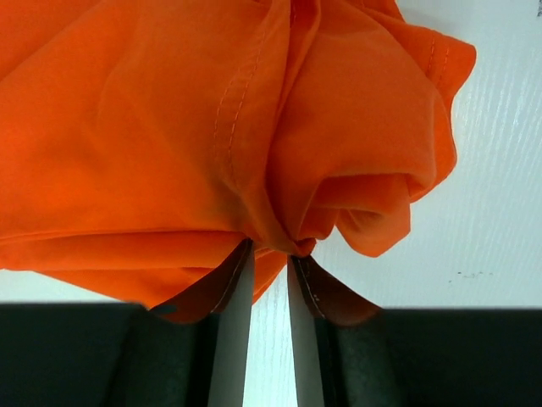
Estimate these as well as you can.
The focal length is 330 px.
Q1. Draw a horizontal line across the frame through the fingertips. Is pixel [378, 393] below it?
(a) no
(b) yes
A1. (b)

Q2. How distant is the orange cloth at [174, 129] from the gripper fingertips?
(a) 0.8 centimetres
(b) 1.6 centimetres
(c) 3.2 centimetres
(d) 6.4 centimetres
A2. (d)

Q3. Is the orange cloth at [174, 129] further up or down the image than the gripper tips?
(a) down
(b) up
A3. (b)

